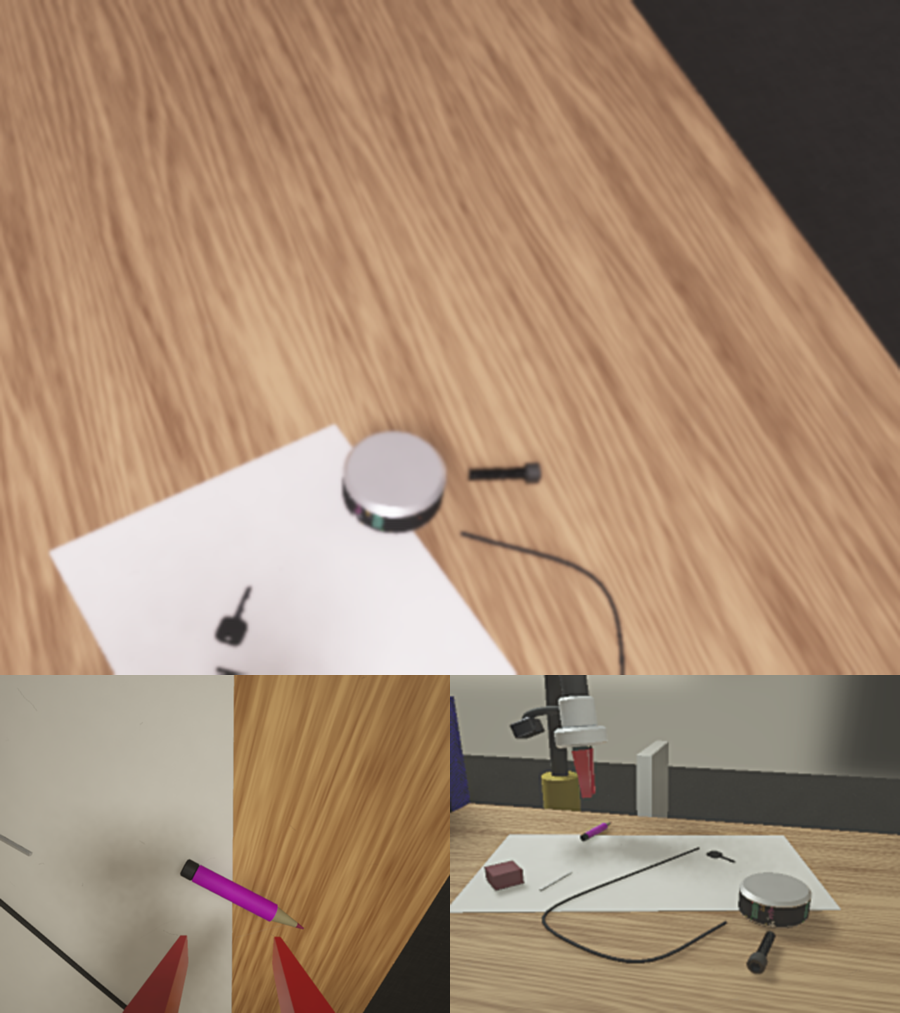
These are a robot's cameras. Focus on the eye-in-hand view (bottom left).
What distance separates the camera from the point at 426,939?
3.451 ft

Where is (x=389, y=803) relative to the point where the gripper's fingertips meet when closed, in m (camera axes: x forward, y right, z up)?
(0.032, 0.092, 0.071)

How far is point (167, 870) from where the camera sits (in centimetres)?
19.3

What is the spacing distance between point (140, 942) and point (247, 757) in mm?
168

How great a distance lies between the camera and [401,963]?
3.640 ft

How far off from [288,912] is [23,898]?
21.7 centimetres

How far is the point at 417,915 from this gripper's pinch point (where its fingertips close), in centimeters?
13.5

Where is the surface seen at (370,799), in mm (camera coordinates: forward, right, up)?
(156, 84, 26)

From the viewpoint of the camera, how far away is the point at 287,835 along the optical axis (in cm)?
17.1

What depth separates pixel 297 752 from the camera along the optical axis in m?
0.153

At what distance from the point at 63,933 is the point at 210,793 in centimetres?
18.1

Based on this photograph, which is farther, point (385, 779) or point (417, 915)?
point (417, 915)

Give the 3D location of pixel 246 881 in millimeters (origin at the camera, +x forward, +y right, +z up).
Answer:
(188, 15, -26)

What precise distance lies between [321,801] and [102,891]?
0.171 metres

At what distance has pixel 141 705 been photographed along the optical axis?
0.155m

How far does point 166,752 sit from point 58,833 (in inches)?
4.09

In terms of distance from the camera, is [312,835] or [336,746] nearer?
[336,746]

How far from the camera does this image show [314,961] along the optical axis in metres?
0.204

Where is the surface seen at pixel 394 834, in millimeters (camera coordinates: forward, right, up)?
(161, 101, 6)

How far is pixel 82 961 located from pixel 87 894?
0.074 m

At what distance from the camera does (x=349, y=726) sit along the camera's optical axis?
144mm

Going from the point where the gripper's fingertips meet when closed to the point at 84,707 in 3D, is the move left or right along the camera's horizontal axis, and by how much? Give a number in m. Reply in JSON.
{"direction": "left", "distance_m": 0.086}

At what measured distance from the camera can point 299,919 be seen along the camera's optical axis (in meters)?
0.193
